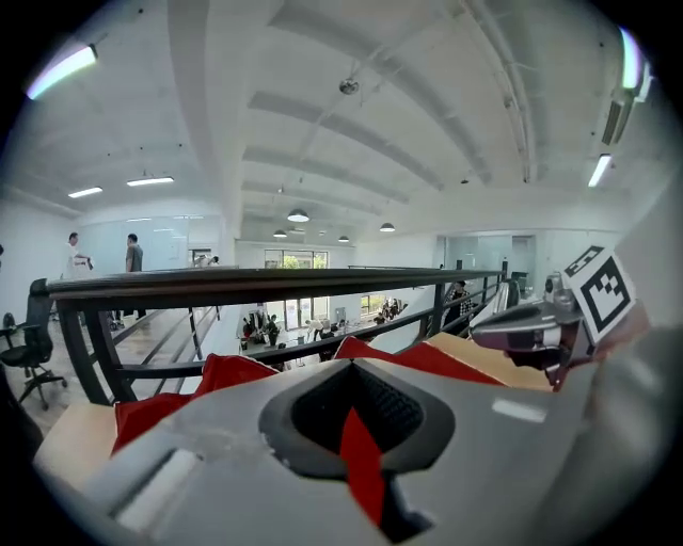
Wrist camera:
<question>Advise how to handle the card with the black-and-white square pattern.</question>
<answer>Hold it by its edges, without bending it</answer>
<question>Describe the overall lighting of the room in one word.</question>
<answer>Bright</answer>
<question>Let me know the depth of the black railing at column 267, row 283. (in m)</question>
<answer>0.34</answer>
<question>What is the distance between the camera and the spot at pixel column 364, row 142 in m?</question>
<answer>2.74</answer>
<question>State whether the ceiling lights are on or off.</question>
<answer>They are on</answer>
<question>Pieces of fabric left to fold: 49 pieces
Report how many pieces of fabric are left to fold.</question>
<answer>There are 49 pieces of fabric left to fold.</answer>
